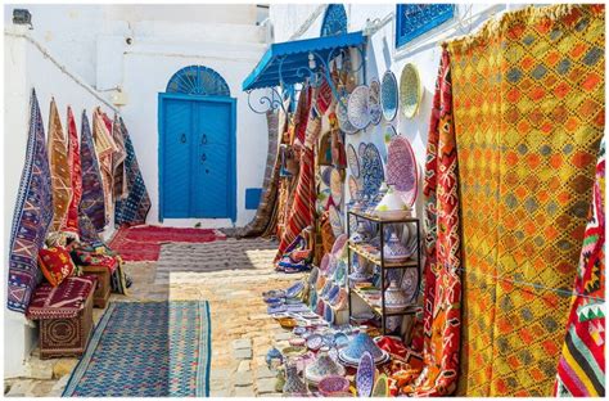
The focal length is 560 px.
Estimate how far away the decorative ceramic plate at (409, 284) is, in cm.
315.2
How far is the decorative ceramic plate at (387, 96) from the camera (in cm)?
353.1
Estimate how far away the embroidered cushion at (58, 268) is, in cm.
341.6
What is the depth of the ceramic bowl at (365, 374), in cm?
260.2
